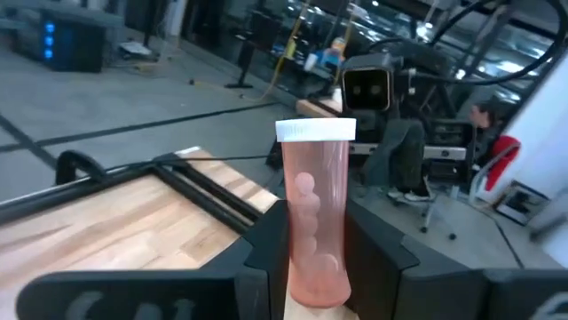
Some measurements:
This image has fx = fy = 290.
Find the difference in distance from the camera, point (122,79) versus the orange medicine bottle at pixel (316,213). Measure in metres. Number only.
3.09
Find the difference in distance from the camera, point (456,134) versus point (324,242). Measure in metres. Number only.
0.15
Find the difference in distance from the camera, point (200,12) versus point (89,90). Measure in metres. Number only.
2.23
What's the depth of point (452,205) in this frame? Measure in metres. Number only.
3.93
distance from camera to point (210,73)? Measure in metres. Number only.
4.84
